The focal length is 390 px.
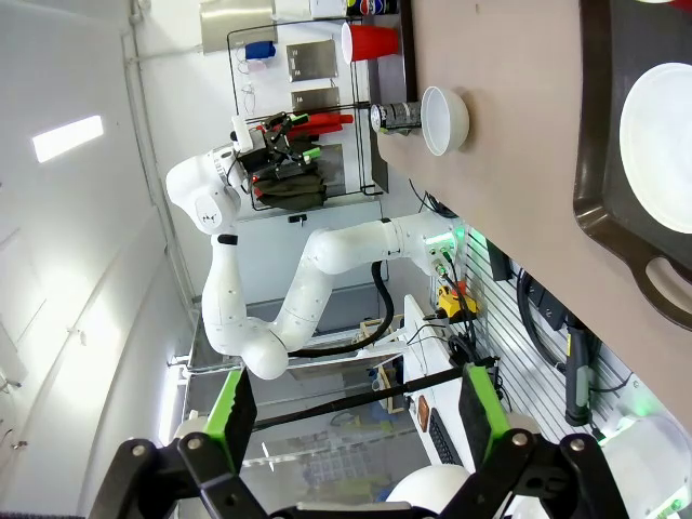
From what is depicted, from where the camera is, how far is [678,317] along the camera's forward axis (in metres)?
0.220

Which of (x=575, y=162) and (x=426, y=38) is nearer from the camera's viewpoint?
(x=575, y=162)

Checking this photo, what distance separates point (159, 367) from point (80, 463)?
1540 mm

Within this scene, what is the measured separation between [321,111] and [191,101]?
4.841 feet

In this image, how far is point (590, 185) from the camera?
329 millimetres

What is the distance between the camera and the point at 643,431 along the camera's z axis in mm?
382

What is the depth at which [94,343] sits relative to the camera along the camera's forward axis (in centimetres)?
221.5

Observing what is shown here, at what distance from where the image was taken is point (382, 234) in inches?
39.47

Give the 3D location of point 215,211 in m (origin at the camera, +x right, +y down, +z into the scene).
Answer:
(-0.283, -0.119, 0.783)

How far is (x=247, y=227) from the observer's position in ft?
14.737

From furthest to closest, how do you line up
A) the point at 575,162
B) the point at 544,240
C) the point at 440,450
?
the point at 440,450
the point at 544,240
the point at 575,162

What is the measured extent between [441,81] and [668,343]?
53.9 centimetres

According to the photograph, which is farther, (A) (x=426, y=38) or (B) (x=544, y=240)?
(A) (x=426, y=38)

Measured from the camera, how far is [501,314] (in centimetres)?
86.6

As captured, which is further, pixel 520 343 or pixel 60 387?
pixel 60 387

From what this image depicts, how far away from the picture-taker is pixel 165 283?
3.785 meters

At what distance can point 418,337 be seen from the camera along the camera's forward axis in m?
1.250

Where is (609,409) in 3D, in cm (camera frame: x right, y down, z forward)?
(41.3, 22.6, 50.5)

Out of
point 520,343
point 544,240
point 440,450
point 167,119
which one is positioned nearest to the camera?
point 544,240

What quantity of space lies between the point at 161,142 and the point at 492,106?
4269 mm

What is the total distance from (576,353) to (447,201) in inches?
14.13

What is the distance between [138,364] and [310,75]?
3.461 meters

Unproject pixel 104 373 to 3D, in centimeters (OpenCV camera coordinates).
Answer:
(-167.9, 71.8, 224.1)
